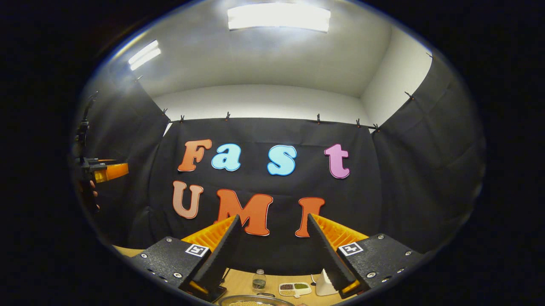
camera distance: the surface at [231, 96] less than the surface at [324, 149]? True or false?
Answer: False.
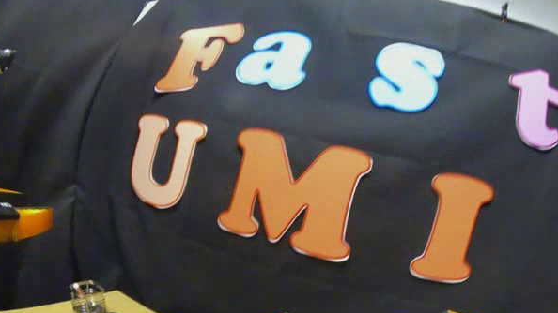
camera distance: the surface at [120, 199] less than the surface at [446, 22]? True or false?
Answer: False.
